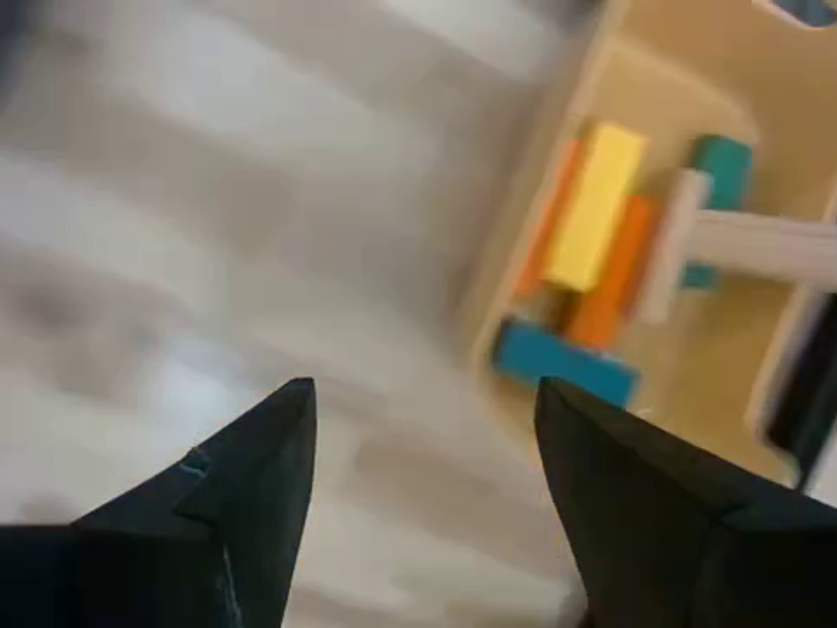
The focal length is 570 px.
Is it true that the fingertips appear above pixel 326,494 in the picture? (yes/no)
Yes.
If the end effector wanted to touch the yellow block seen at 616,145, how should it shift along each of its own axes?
In the tool frame, the offset from the fingertips to the yellow block seen at 616,145 is 8.5 centimeters to the right, 3.8 centimeters up and 14.9 centimeters forward.
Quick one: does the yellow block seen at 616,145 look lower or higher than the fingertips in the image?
The yellow block seen at 616,145 is higher in the image.
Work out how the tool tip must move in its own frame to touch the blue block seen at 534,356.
The fingertips will meet the blue block seen at 534,356 after a gripper-frame move of 5.4 centimeters to the right, 5.0 centimeters down and 13.0 centimeters forward.
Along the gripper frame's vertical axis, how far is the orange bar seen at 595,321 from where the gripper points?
The TCP, moving up or down in gripper coordinates to center on the orange bar seen at 595,321, needs to go 3.8 centimeters down.
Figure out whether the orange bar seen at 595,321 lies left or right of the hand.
It's right for the orange bar seen at 595,321.
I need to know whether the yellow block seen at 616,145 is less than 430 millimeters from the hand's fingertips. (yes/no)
yes
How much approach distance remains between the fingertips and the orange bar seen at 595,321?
About 14.2 centimeters.
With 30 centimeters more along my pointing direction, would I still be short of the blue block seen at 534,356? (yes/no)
no
